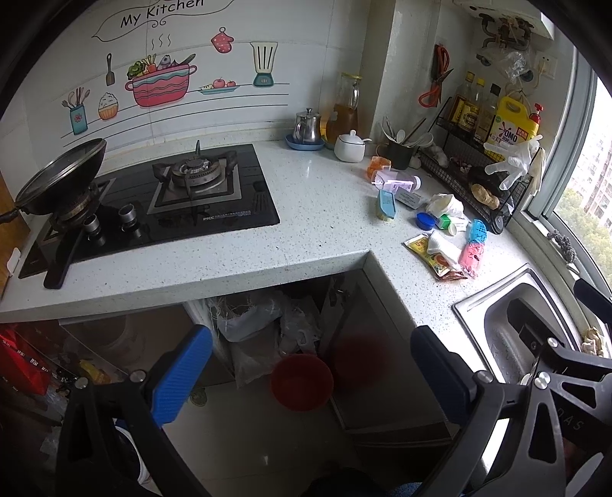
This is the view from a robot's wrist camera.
What's the range from the camera to the point at <399, 434>? Round it. Don't use digits.
thirty-eight centimetres

The red bin near <301, 381> vs the black gas hob near <160, 202>, which is nearer the lens?
the black gas hob

Depth of the packet near <430, 254> from the viewer? Round it. Don't use digits.
forty-one centimetres

Give me the range from the camera to the point at <264, 129>. Round it. Don't use digits.
seventy-four centimetres

Give an estimate of the distance between the packet near <430, 254> and the black gas hob near <160, 202>. Round it. Don't use digits.
fifty-seven centimetres

